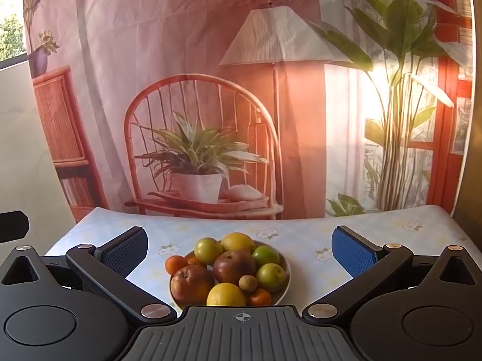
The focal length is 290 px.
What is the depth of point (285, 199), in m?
0.707
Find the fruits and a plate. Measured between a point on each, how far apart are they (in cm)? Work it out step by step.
Fruits: at (230, 270), depth ≈ 39.9 cm
Plate: at (285, 280), depth ≈ 40.1 cm
Difference in the image plane ≈ 8.5 cm
Depth difference = 40.1 − 39.9 = 0.2 cm
Distance = √(difference in the image plane² + depth difference²) = √(8.5² + 0.2²) = 8.5 cm
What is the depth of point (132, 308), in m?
0.058
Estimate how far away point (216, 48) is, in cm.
58.0
